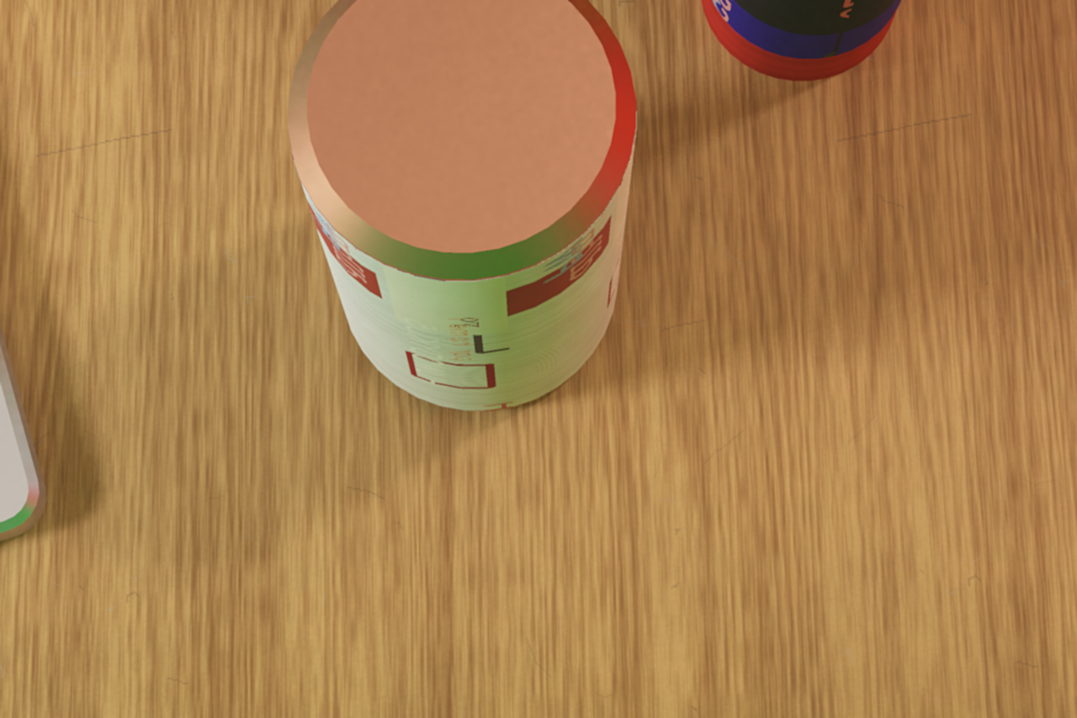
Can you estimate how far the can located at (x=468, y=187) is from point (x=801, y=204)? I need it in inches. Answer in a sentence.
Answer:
Measured point to point, point (x=801, y=204) and the can located at (x=468, y=187) are 5.8 in apart.
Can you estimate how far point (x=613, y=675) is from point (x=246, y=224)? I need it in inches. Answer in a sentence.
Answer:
Measured point to point, point (x=246, y=224) and point (x=613, y=675) are 5.5 in apart.
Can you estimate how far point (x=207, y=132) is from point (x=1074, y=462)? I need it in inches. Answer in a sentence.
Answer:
Measured point to point, point (x=1074, y=462) and point (x=207, y=132) are 8.8 in apart.
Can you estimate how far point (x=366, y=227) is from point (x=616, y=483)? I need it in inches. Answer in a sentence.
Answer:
Measured point to point, point (x=616, y=483) and point (x=366, y=227) are 5.3 in apart.
